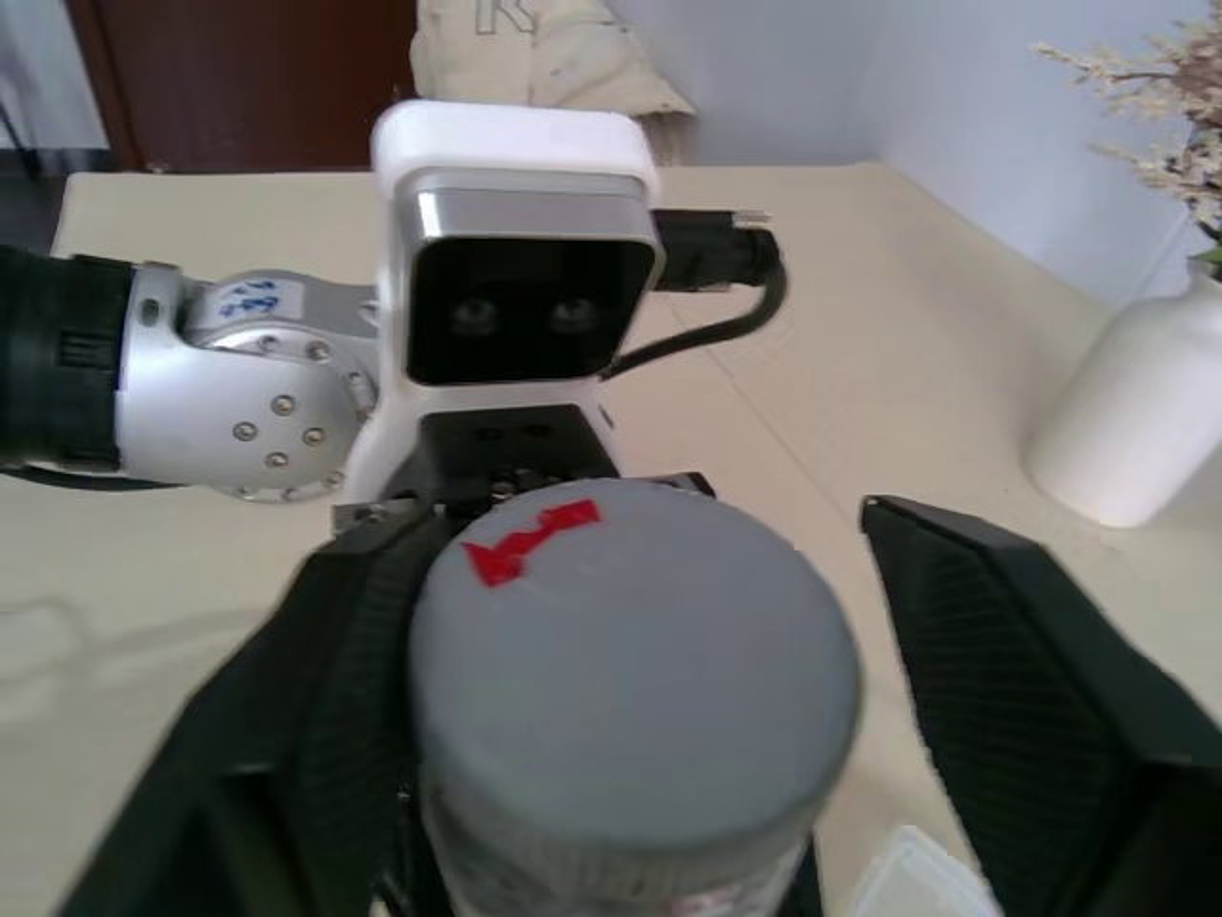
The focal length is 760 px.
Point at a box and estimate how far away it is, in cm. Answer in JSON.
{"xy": [919, 883], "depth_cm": 26.1}
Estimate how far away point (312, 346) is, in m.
0.188
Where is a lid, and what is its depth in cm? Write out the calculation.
Pixel: (631, 650)
Opposite edges: (411, 698), (860, 698)
Size in pixels = 860 − 411 = 449 px
Real size ≈ 4.4 cm
Depth = focal length × real size ÷ size in pixels = 760 × 4.4 ÷ 449 = 7.4 cm
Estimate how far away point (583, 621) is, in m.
0.076
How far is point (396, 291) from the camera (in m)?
0.123
